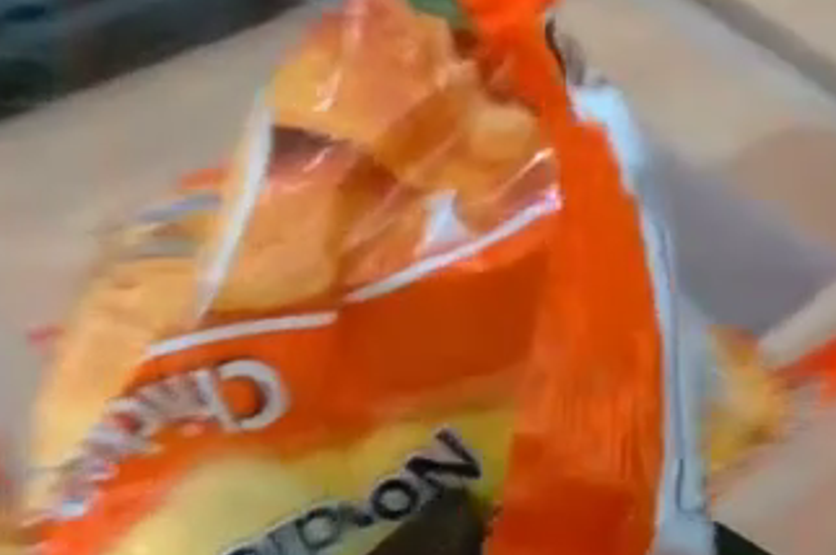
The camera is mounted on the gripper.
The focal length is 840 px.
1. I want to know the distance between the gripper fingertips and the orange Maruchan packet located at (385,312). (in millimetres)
34 mm.
